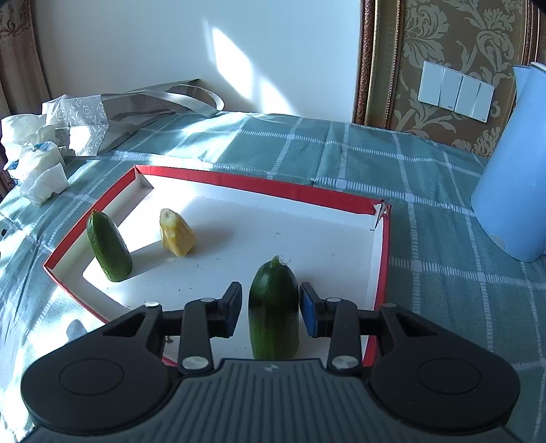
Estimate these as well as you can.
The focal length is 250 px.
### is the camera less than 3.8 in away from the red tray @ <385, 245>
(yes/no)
no

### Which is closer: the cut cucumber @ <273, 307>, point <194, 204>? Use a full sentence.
In the depth comparison of the cut cucumber @ <273, 307> and point <194, 204>, the closer one is the cut cucumber @ <273, 307>.

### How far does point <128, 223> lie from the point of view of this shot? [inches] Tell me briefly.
From the lens, point <128, 223> is about 10.8 in away.

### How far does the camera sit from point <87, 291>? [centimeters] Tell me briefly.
The range from the camera to point <87, 291> is 20.9 cm.

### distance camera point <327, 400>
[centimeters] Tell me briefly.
The camera sees point <327, 400> at a depth of 4.4 cm.

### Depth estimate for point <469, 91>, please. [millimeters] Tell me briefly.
Along the camera's viewing axis, point <469, 91> is 340 mm out.

